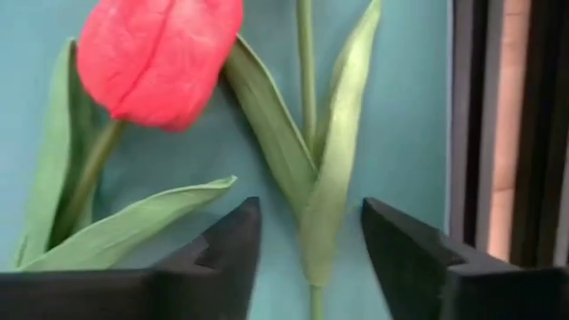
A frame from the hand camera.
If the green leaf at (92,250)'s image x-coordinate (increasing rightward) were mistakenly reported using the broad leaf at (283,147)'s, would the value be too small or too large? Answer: Too large.
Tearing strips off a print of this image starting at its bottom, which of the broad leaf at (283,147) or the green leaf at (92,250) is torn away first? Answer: The green leaf.
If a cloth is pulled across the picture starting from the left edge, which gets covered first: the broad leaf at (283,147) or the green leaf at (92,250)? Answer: The green leaf.
